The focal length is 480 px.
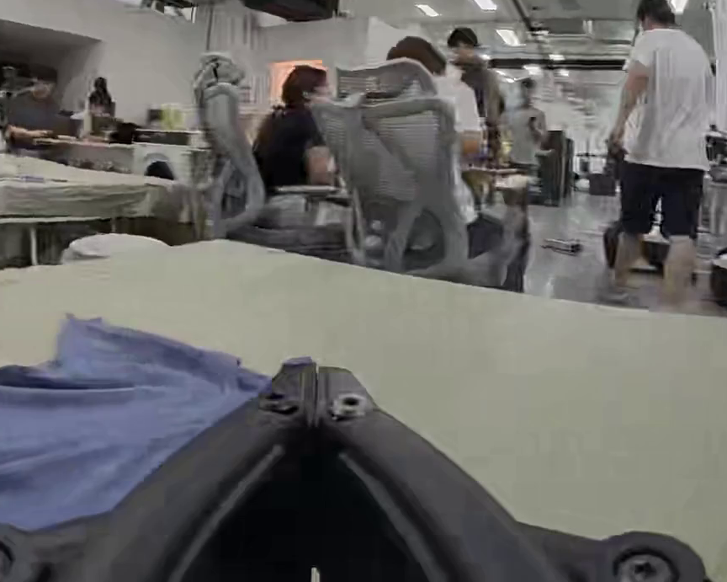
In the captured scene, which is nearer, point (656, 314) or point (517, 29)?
point (656, 314)

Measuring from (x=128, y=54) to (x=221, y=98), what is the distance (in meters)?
5.831

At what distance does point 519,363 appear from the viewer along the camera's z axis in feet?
2.373

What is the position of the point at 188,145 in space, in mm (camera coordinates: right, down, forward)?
(-1053, -838, 2636)

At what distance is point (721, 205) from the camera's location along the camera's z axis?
3146mm

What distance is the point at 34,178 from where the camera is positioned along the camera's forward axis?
1718mm

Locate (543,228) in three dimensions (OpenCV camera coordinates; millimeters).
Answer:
(1965, -603, 5013)

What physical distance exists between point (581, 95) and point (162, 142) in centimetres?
634.4

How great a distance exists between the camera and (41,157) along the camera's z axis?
9.877ft

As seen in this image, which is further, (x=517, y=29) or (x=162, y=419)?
(x=517, y=29)

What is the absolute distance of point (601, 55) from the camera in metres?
6.608

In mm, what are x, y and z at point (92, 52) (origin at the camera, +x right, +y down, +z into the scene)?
(-3982, -3274, 5597)

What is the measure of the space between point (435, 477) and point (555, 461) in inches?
18.47

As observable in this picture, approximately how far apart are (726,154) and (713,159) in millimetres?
324

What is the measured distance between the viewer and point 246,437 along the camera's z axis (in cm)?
8.7

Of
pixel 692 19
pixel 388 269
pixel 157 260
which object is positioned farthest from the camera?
pixel 692 19

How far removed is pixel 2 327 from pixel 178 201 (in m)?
1.763

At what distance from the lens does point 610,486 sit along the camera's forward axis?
0.426 meters

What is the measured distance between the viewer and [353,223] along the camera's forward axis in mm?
1549

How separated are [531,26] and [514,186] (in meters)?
7.183

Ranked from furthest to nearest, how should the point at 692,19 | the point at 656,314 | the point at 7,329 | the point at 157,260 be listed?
the point at 692,19 → the point at 157,260 → the point at 656,314 → the point at 7,329

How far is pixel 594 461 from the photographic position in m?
0.469

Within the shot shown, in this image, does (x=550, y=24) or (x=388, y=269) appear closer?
(x=388, y=269)
